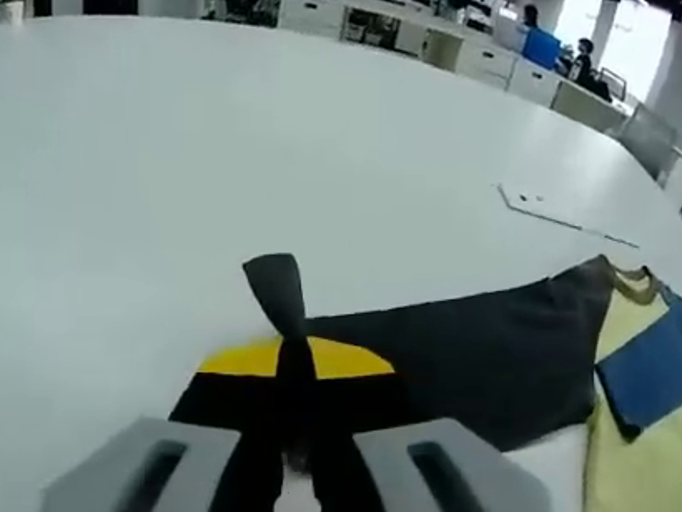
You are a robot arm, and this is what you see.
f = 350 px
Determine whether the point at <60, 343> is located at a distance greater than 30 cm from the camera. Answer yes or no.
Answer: No.
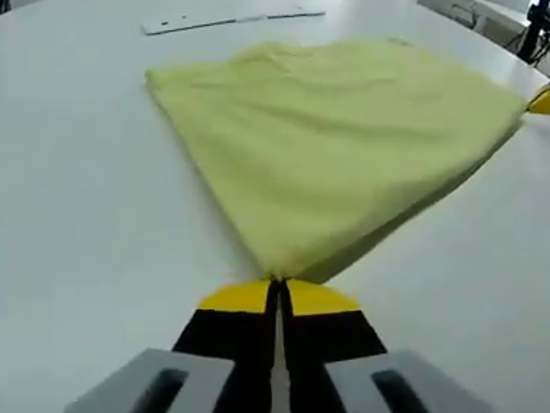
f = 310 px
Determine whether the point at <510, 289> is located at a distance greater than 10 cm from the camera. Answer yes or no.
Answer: Yes.
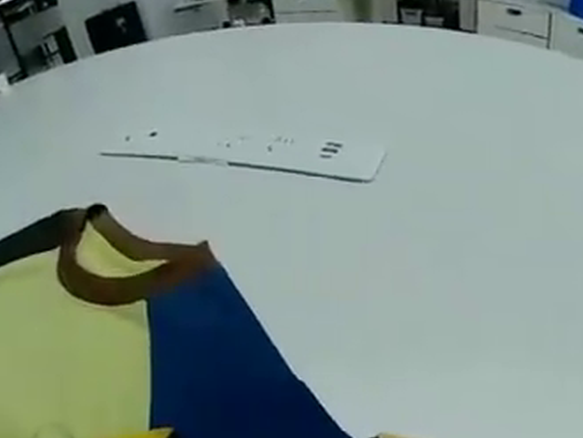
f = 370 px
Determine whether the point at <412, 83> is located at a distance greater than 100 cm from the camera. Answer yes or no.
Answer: No.
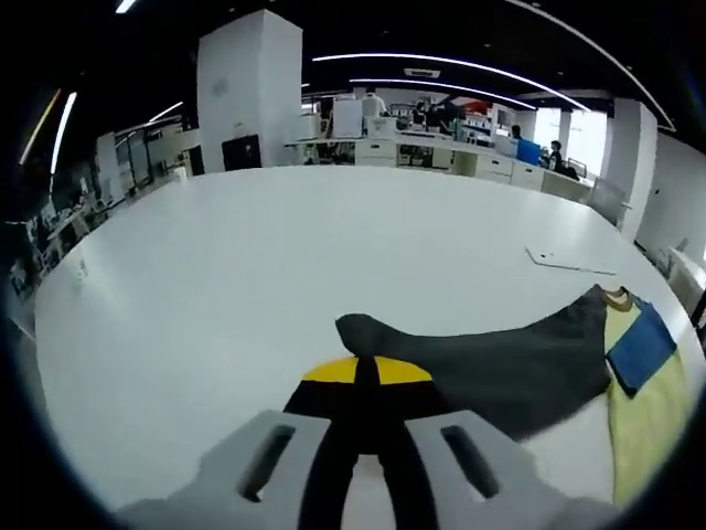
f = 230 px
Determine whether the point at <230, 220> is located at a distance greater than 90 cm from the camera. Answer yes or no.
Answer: No.
